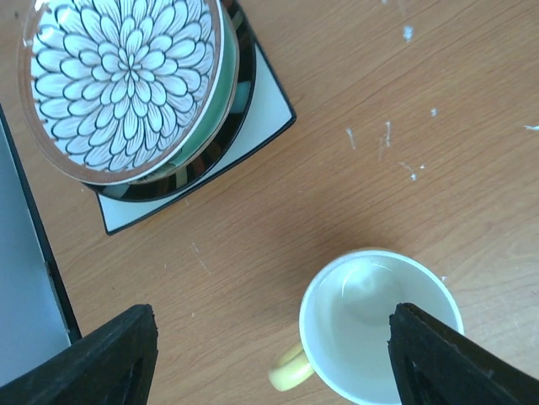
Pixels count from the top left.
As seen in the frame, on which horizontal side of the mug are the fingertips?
left
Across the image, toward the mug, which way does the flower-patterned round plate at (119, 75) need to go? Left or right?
right
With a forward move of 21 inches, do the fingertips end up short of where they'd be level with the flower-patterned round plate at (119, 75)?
no
